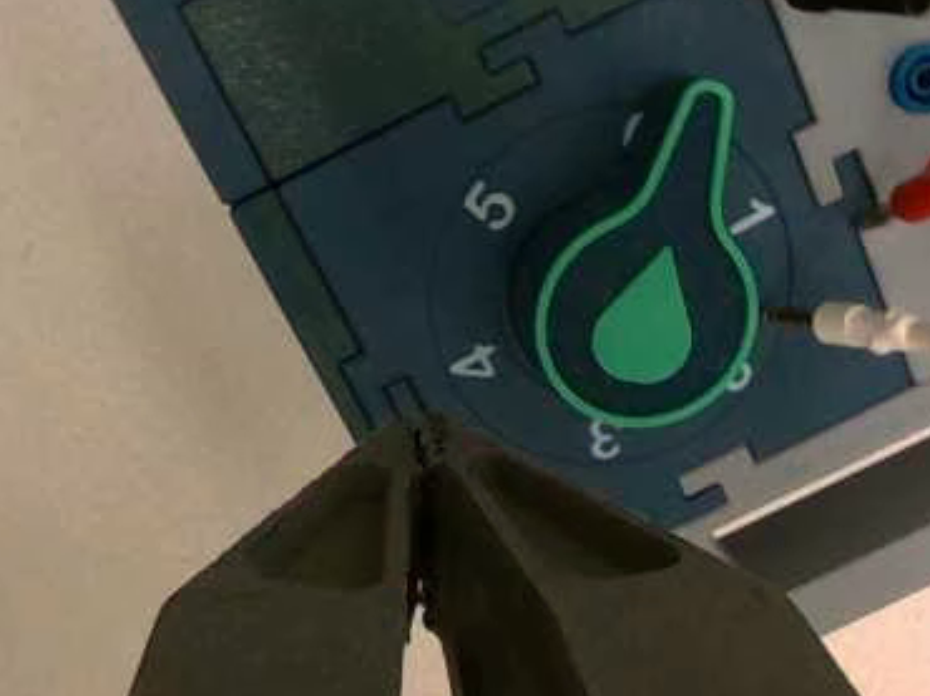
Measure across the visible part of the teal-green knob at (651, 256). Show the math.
Physical span ≈ 3.9 cm
Edge pixels: (518, 272), (738, 247)
Span in pixels = √((738 - 518)² + (272 - 247)²) = 221 px
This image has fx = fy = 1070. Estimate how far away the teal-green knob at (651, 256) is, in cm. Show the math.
Depth = focal length · physical span / span in pixels = 1070 · 3.9 / 221 = 18.9 cm
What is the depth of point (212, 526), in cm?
31.5
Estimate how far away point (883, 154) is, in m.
0.209
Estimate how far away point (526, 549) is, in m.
0.095
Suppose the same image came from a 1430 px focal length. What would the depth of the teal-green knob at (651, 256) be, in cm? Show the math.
Depth = focal length · physical span / span in pixels = 1430 · 3.9 / 221 = 25.2 cm
